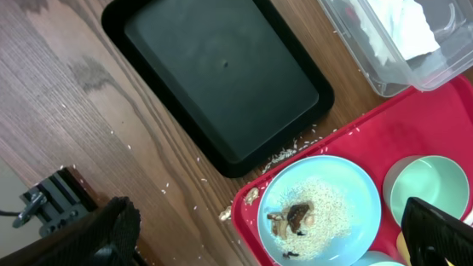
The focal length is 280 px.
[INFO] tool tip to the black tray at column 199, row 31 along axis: 329 mm
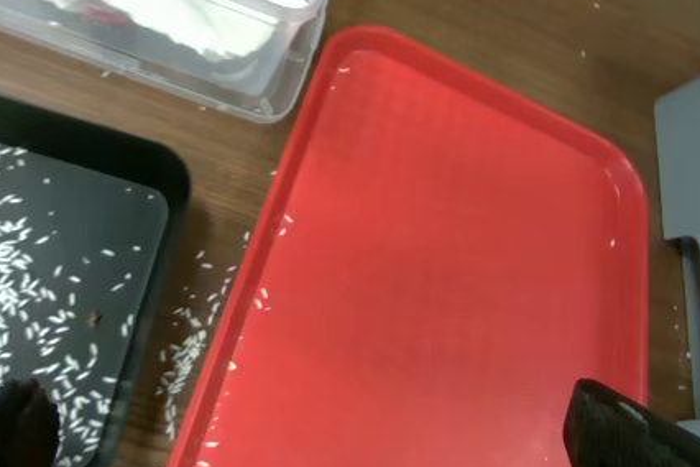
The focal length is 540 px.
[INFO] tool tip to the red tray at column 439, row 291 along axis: 241 mm
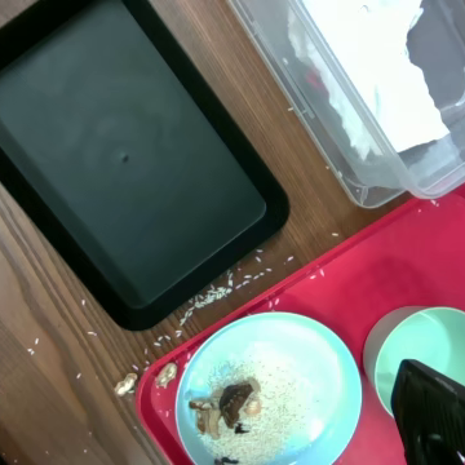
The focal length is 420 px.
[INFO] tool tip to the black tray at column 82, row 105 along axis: 330 mm
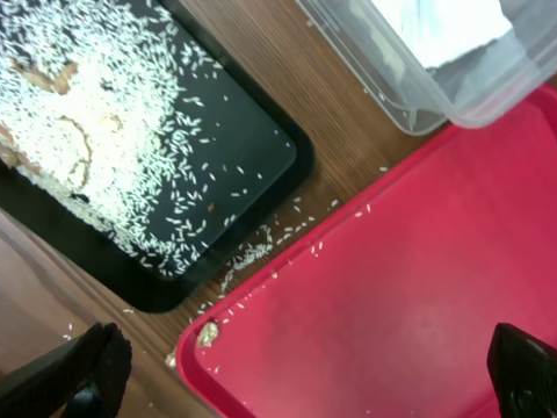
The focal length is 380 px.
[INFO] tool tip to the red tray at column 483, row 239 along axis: 234 mm
